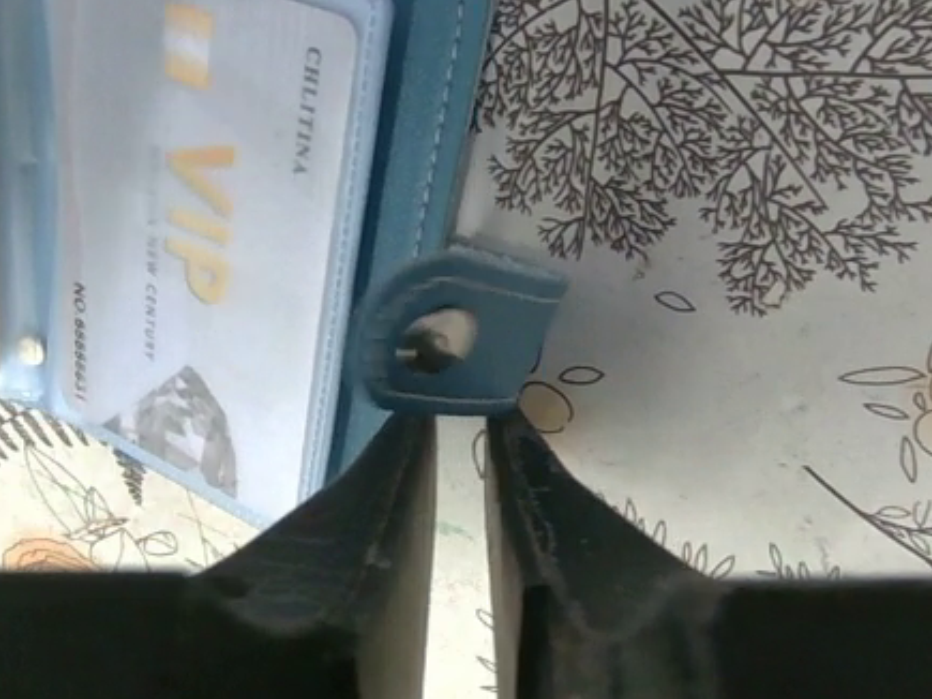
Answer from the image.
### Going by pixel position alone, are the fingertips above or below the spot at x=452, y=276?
below

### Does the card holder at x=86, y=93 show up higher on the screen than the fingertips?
yes

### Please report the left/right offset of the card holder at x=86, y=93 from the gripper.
left 5.8 cm

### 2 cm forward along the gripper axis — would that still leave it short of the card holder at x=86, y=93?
yes

